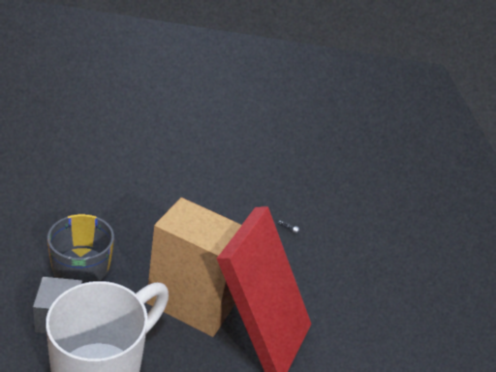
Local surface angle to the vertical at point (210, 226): 90°
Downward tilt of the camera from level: 38°
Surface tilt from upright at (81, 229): 4°
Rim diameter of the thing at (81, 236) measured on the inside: 2.1 in
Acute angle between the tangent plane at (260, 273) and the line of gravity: 32°
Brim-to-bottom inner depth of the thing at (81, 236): 1.6 in
